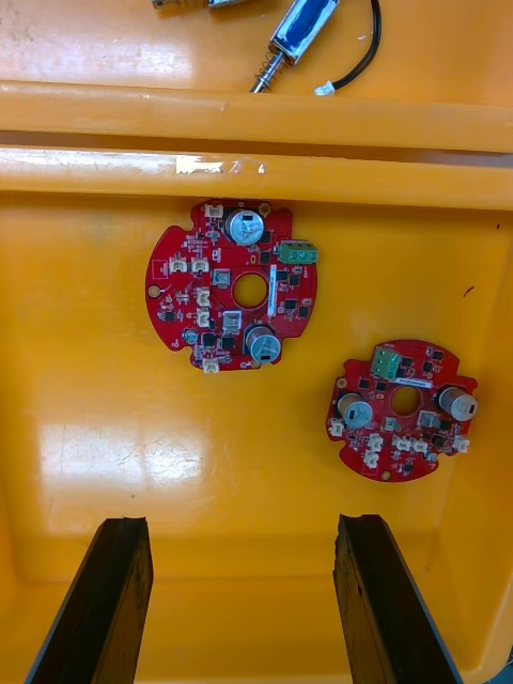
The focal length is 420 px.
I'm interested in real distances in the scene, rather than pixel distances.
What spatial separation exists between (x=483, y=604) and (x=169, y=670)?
20.2 centimetres

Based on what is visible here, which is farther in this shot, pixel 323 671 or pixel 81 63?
pixel 323 671

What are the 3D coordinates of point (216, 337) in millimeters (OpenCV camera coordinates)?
(-16, 3, 227)

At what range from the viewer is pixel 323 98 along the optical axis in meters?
0.14

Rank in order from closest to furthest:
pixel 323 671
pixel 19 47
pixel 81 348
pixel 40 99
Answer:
1. pixel 40 99
2. pixel 19 47
3. pixel 81 348
4. pixel 323 671

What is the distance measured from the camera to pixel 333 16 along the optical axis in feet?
0.62

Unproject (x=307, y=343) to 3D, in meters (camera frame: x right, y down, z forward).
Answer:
(0.035, 0.007, 0.242)

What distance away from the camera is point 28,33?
7.24 inches

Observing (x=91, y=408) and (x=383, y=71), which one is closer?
(x=383, y=71)

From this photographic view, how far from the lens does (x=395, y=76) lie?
198 millimetres

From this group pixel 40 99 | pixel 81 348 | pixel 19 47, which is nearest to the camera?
pixel 40 99

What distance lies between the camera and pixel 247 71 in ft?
0.64

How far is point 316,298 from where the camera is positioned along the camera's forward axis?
23.3 centimetres

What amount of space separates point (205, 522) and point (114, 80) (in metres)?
0.27

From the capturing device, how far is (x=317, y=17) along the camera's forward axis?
0.18 m

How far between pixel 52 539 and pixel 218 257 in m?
0.23

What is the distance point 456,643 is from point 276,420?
0.634ft

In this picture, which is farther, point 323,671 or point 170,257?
point 323,671

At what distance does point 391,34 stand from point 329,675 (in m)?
0.36

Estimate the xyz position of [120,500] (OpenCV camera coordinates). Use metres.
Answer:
(-0.083, 0.111, 0.276)

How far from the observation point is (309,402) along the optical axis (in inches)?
10.09

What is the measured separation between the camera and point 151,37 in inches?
7.36

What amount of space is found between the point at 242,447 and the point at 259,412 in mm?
27
